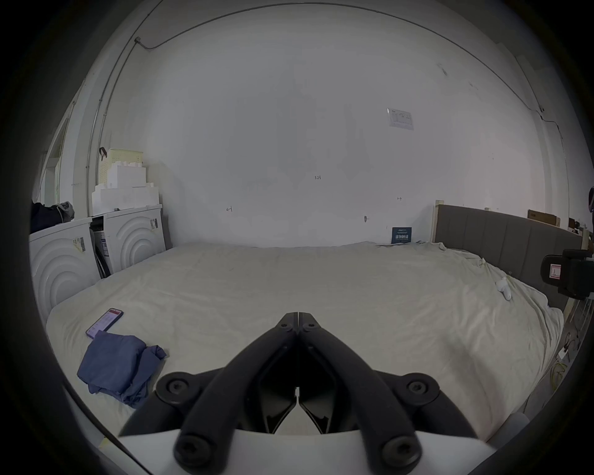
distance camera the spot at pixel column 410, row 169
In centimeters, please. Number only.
106.8
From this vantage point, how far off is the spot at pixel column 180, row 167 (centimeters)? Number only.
114.6
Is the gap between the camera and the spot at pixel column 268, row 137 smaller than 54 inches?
yep
